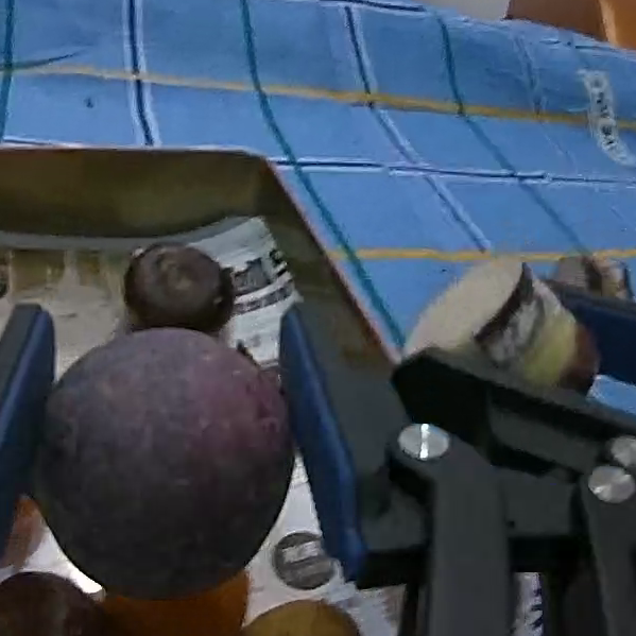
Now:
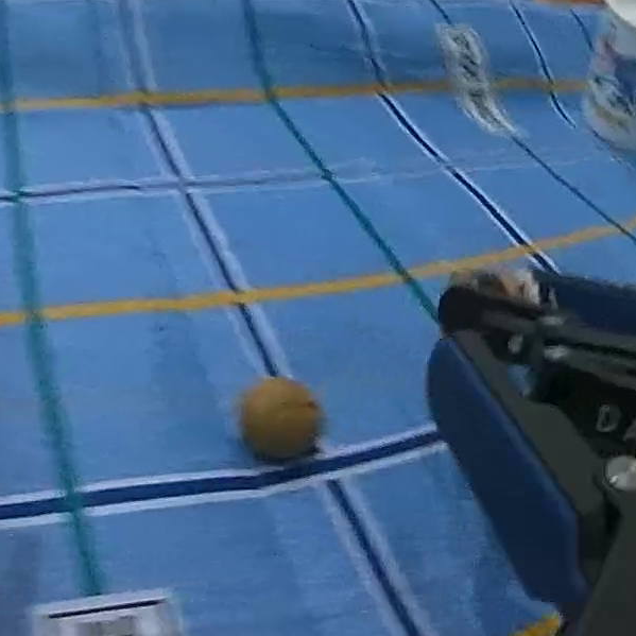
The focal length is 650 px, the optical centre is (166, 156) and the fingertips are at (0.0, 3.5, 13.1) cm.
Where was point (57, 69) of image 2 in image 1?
[295, 61]
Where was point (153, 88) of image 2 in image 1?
[374, 90]
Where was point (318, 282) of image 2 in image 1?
[535, 252]
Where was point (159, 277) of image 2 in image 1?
[428, 236]
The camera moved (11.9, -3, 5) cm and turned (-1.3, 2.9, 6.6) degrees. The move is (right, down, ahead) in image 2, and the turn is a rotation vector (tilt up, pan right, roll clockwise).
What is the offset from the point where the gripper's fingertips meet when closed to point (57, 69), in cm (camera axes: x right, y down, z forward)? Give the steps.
Same point in image 1: (295, 61)
Lens distortion: small
With the camera's turn undone = (295, 61) rotated by (1.3, -2.9, -6.6) degrees = (249, 34)
Disparity in x = 249 - 57 = 192 px
Pixels from centre = 249 - 166 = 83 px
Depth = (focal length * move right - pixels from centre * move ahead) / disparity = (650 * 11.9 - 83 * 5) / 192 = (7735 - 415) / 192 = 7320 / 192 = 38.1 cm
Right of the camera = (x - centre x) * depth / focal length = (57 - 166) * 38.1 / 650 = -6.4 cm
Down from the camera = (y - centre y) * depth / focal length = (69 - 156) * 38.1 / 650 = -5.1 cm
From the fingertips = (right, down, depth) - fingertips = (-6.4, -5.1, 38.1) - (0.0, 3.5, 13.1) = (-6.4, -8.6, 25.0) cm
Between the fingers? no
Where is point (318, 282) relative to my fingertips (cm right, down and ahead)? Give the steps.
Same point in image 1: (535, 252)
Lens distortion: too large to triangulate
Estimated depth ~ 25.6 cm
Right of the camera ~ 6.2 cm
Down from the camera ~ 5.1 cm
From the fingertips = (right, down, depth) - fingertips = (6.2, 5.1, 25.6) - (0.0, 3.5, 13.1) = (6.2, 1.6, 12.5) cm
Between the fingers? no
